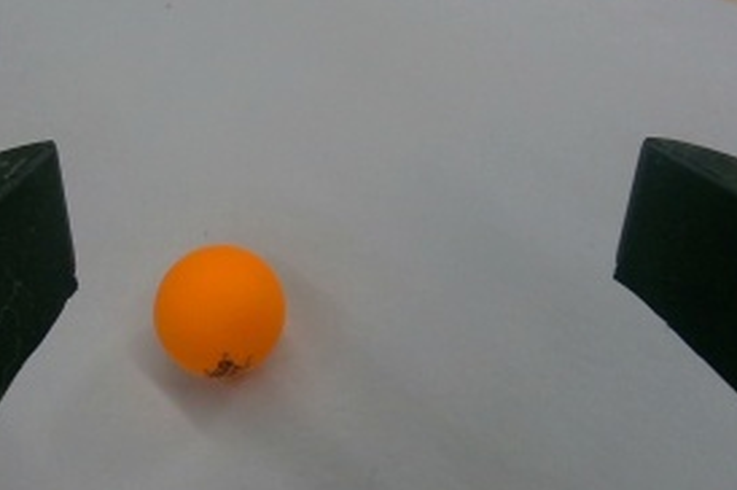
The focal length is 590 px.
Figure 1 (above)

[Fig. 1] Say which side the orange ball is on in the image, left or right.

left

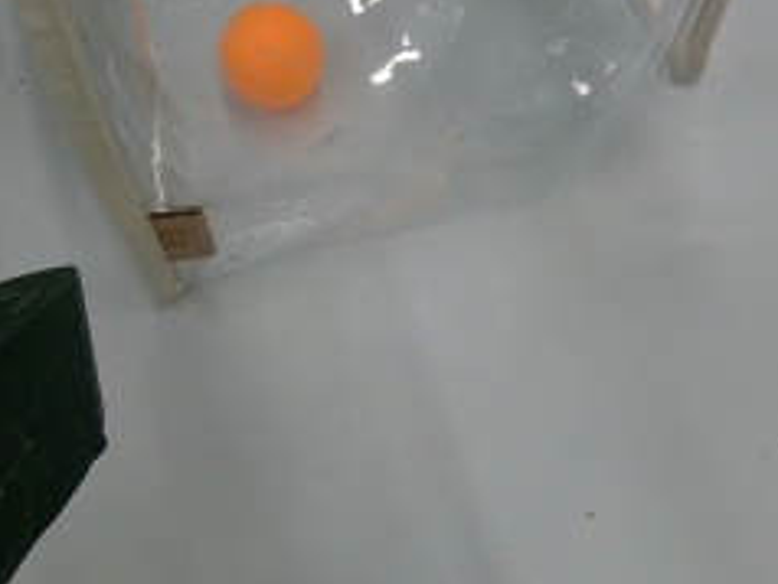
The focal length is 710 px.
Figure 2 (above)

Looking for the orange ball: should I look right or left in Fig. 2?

left

